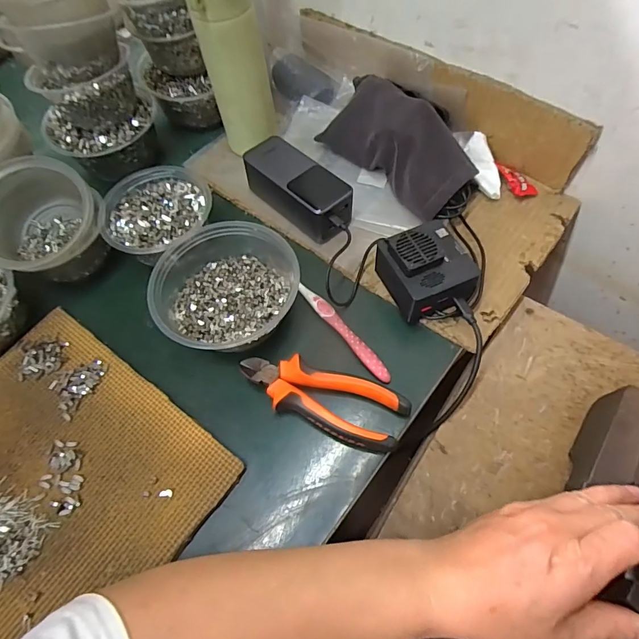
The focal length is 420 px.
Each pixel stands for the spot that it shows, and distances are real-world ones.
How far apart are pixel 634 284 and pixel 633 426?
0.856 feet

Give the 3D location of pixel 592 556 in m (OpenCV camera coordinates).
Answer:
(0.152, 0.132, 0.233)

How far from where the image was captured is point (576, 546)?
238mm

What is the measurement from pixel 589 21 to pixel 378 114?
200 mm

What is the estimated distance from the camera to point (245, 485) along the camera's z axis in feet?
1.167

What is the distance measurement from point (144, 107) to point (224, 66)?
0.463 feet

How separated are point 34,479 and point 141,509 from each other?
0.337 feet

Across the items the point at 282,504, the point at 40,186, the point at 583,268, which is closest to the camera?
the point at 282,504

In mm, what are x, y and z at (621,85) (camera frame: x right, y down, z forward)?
(274, -213, 379)

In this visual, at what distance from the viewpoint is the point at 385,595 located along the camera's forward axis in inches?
9.74

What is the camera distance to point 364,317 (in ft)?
1.453

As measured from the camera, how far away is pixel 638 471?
0.315 meters

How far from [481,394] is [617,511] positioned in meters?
0.152

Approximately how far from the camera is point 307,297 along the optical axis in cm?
42.7

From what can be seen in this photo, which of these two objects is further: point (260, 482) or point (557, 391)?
point (557, 391)

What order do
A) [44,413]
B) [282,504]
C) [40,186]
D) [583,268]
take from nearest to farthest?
[282,504], [44,413], [40,186], [583,268]

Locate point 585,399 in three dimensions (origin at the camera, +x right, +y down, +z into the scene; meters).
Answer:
(0.251, 0.076, 0.393)

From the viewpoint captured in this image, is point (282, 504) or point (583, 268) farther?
point (583, 268)

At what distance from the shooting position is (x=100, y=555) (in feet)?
1.065

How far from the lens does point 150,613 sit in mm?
229

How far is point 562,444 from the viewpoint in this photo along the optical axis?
0.375 meters

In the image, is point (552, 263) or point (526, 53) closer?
point (526, 53)

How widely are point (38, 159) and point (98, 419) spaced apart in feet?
0.830
